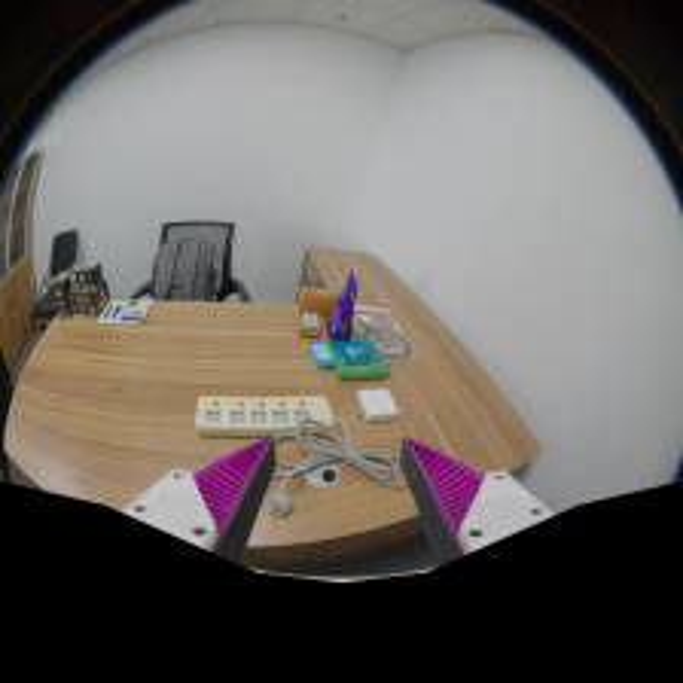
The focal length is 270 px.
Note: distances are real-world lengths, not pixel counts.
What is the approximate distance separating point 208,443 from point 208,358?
9.64 inches

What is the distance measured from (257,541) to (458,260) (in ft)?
3.774

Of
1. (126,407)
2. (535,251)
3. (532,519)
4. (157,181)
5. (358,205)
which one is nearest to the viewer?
(532,519)

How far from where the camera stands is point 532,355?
708 mm

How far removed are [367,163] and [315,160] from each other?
38.1 centimetres

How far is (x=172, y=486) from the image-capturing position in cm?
7.7

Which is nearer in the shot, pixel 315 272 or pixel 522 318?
pixel 522 318

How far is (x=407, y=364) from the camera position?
783mm

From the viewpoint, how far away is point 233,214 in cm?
154.5

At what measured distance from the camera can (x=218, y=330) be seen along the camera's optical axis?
27.52 inches

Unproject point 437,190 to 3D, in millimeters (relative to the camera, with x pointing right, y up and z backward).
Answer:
(462, 725, -1083)

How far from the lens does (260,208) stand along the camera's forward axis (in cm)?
158.7

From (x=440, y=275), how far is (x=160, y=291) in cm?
129.4

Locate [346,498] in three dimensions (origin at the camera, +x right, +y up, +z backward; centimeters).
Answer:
(0.7, -27.4, -40.6)

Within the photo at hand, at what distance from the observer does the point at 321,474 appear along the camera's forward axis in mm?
437

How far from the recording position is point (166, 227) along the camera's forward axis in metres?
1.059

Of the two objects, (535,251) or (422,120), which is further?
(422,120)

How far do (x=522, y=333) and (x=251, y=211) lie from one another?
169.7cm

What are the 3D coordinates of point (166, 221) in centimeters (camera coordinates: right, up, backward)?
(-119.3, 81.1, -137.6)

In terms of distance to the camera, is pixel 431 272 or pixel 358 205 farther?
pixel 358 205

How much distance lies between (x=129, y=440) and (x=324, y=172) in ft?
6.015

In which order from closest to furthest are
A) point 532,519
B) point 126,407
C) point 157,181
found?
point 532,519, point 126,407, point 157,181

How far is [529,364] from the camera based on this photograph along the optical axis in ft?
2.353
